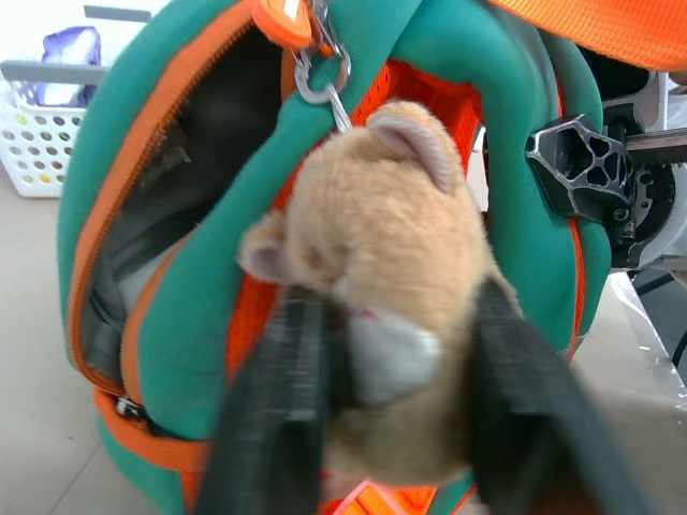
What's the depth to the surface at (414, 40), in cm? Around 9.7 centimetres
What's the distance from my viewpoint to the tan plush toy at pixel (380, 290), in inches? Around 2.7 inches
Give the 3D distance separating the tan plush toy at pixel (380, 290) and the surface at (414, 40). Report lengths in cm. Around 6.4 centimetres
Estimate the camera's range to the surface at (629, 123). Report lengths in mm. Around 143 millimetres
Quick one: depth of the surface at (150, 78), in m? Around 0.099 metres
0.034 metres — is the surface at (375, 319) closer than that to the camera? No
